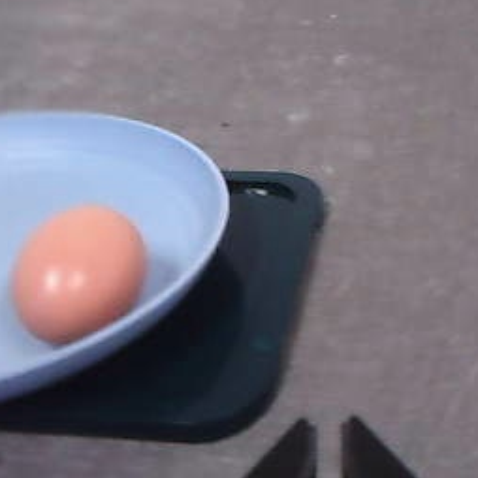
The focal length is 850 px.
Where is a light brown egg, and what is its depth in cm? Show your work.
Position in the image: (79, 268)
Endpoints: (16, 302), (142, 239)
Size in pixels = √((142 − 16)² + (302 − 239)²) = 141 px
Real size ≈ 4.8 cm
Distance = focal length × real size ÷ size in pixels = 850 × 4.8 ÷ 141 = 28.9 cm
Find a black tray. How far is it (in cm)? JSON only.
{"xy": [198, 377], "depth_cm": 29.4}
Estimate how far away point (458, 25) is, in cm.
58.3
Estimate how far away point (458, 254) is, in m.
0.358
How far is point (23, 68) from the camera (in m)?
0.546
